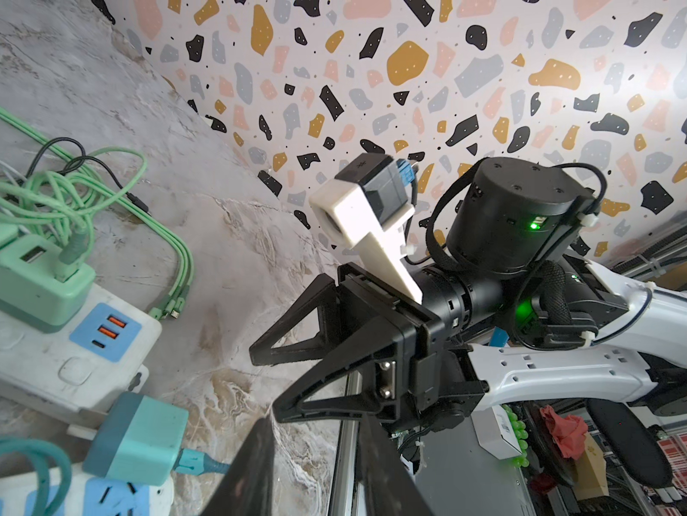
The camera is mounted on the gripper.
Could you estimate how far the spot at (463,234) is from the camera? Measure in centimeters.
21.2

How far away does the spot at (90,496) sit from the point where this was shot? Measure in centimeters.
14.7

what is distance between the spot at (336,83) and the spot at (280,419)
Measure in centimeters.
53.5

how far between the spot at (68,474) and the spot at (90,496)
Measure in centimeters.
1.7

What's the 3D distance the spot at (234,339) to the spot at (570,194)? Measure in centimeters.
30.8

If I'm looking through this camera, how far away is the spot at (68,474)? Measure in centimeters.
14.3

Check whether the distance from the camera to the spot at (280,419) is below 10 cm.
Nope

